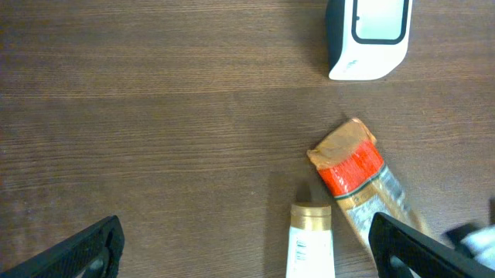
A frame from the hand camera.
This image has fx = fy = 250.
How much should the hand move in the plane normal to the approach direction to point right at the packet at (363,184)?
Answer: 0.15 meters to the right; 0.12 meters down
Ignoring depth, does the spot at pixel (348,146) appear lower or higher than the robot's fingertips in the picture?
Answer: higher
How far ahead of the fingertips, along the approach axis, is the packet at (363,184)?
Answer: approx. 0.19 meters
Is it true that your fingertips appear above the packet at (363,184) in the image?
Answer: no
